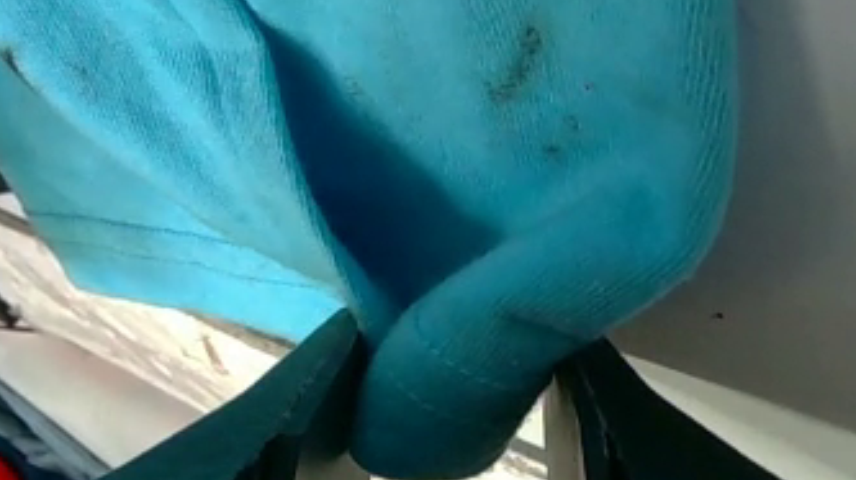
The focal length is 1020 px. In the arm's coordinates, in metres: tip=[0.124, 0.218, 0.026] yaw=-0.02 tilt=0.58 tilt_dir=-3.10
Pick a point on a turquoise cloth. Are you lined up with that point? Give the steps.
Turquoise cloth: at (469, 340)
Spot straight below the gripper: (504, 266)
Gap right in the image ≈ 0.010 m (measured parallel to the ground, though from here the point appears left of the landing spot)
Gap up in the image ≈ 0.021 m (measured parallel to the ground, though from here the point appears below the landing spot)
Image right, in the arm's axes = (cos(yaw), sin(yaw)) = (cos(-0.02), sin(-0.02)) = (1.000, -0.020)
Image up, in the arm's axes = (-sin(yaw), cos(yaw)) = (0.020, 1.000)
Move = gap right × image right + gap up × image up = 0.010 × (1.000, -0.020) + 0.021 × (0.020, 1.000) = (0.010, 0.021) m
Goal = tip + move = (0.124, 0.218) + (0.010, 0.021) = (0.134, 0.239) m
Distance to move = √(0.010² + 0.021²) = 0.023 m
Lined up (within 0.02 m)? 0.023 ≥ 0.02, so no
